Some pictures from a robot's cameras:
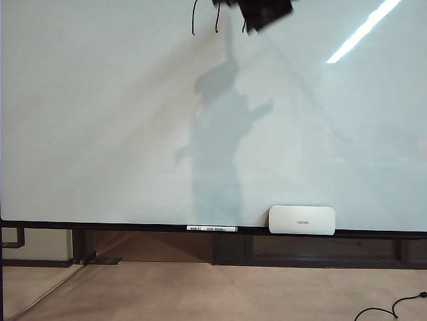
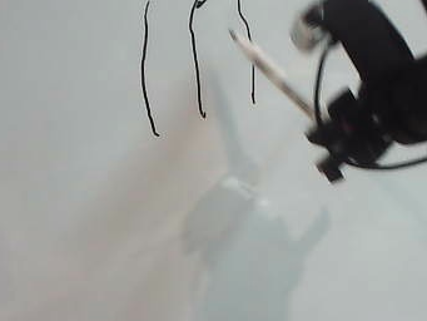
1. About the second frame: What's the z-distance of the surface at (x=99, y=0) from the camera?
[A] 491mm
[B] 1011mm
[A]
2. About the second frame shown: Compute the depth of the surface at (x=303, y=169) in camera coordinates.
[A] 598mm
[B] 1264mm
[A]
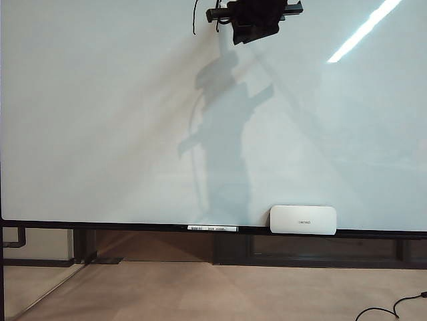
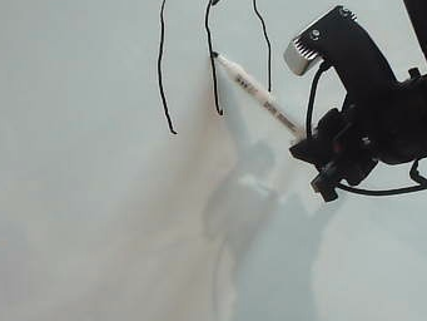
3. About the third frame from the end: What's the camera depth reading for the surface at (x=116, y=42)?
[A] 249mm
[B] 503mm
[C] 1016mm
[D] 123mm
[B]
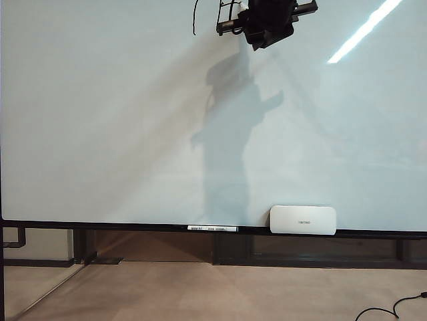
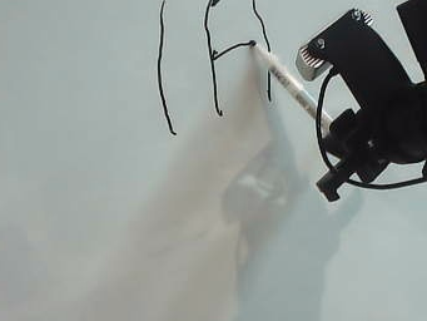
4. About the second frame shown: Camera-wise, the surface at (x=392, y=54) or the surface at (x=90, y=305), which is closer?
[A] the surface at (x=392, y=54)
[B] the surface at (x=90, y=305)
[A]
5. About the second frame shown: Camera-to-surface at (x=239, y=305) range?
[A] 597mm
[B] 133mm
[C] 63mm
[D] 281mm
[A]
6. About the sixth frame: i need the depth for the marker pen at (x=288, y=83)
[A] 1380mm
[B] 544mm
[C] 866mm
[B]
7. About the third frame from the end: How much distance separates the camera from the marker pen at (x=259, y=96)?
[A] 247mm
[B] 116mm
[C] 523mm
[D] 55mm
[C]
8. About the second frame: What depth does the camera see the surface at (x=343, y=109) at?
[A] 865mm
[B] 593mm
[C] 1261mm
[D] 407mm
[D]
